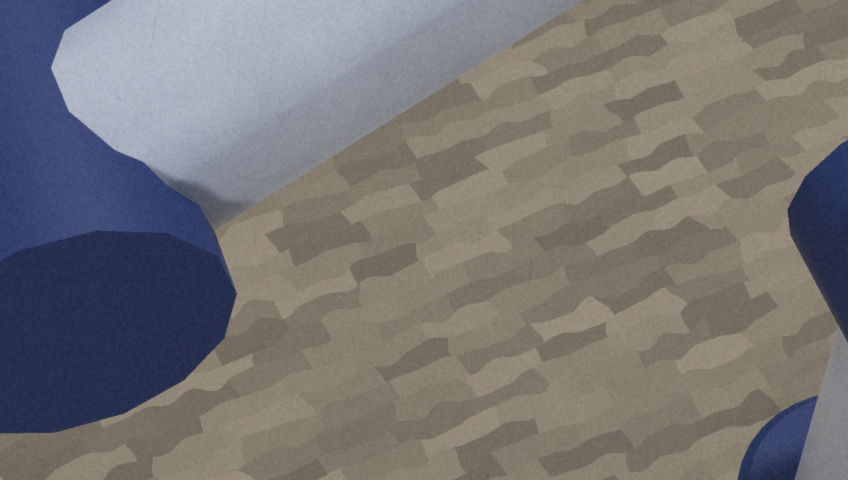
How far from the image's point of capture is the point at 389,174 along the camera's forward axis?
1.031 m

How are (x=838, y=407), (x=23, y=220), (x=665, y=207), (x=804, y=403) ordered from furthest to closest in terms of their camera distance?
(x=665, y=207) → (x=804, y=403) → (x=838, y=407) → (x=23, y=220)

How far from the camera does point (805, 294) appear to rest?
3.271ft

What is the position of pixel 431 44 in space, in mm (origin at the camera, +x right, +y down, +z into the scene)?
(2, -44, 526)

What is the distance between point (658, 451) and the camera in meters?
0.951

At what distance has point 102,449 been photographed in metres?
0.948

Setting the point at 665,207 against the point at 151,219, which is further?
the point at 665,207

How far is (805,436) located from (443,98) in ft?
0.801

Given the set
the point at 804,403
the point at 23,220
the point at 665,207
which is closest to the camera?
the point at 23,220

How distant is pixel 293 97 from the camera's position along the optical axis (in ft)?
1.719

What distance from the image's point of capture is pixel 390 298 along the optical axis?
99.3 centimetres

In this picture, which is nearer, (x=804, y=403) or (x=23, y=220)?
(x=23, y=220)

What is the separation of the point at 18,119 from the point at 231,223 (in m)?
0.493

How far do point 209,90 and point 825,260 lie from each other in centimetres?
31.4

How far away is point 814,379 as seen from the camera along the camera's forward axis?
972 millimetres

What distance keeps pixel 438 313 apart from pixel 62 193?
487 mm

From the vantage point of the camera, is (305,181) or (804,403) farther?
(305,181)

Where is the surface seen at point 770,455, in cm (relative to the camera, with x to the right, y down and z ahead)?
(13.5, 8.4, 91.0)

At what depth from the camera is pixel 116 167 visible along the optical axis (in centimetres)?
52.1

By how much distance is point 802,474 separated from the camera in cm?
88.2

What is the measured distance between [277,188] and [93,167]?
4.9cm

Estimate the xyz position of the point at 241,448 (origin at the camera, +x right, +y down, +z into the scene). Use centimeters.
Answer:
(-7.4, 8.5, 94.9)

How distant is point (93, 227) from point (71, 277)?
0.016 m
